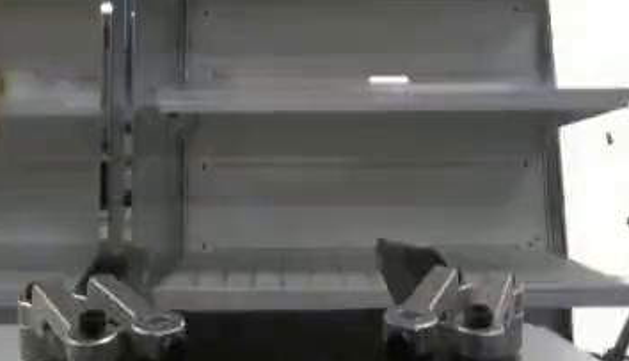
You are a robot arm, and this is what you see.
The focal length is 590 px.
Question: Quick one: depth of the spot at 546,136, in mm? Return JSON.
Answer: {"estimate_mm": 1503}

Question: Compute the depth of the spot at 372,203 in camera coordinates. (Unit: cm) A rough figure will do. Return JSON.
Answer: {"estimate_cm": 149}

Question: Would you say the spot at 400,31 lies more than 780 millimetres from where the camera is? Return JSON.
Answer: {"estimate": true}

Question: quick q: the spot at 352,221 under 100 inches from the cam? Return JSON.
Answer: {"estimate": true}

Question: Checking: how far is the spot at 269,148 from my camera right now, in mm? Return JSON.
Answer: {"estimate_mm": 1465}

